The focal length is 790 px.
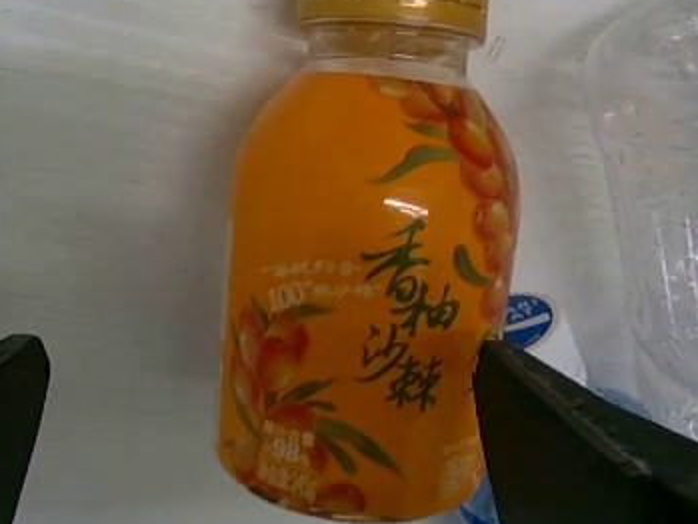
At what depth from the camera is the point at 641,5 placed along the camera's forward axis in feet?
0.678

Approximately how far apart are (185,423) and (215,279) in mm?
46

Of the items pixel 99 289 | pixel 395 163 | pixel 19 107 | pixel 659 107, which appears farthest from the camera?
pixel 659 107

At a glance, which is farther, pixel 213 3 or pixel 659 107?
pixel 659 107

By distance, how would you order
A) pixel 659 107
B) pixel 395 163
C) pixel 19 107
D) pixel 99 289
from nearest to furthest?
pixel 395 163
pixel 19 107
pixel 99 289
pixel 659 107

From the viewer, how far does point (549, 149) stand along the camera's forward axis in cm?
21.7

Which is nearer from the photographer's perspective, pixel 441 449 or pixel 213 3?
pixel 441 449

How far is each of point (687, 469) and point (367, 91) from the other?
0.292ft

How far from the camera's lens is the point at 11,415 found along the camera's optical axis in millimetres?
128

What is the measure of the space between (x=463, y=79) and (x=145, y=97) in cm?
7.3

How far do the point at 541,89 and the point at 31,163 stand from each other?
0.425ft

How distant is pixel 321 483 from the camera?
153 mm

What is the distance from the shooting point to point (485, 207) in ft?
0.497

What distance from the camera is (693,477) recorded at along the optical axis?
0.276ft

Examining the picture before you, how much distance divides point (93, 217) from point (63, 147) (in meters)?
0.019

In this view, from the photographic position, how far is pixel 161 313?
20.5cm

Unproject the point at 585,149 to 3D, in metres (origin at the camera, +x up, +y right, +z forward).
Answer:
(0.031, 0.064, 0.220)

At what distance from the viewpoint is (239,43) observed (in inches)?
7.14

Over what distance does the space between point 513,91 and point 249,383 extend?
10.5 centimetres

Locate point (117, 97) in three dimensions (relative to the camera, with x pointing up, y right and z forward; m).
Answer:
(0.038, -0.054, 0.178)

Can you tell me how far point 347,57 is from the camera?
156mm

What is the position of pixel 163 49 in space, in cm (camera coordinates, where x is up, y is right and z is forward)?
(4.9, -4.3, 17.7)

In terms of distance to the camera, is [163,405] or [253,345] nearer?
[253,345]
